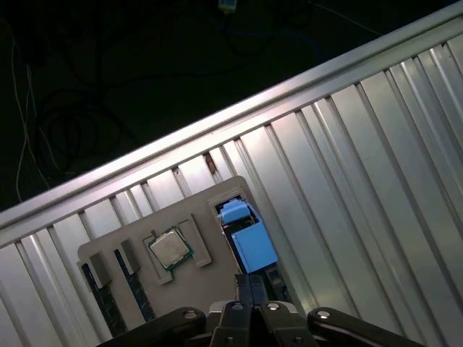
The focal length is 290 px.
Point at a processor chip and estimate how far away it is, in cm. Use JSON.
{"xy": [171, 249], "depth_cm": 31.1}
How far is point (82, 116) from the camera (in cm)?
115.1
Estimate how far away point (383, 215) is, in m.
0.339
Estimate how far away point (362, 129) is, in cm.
34.0
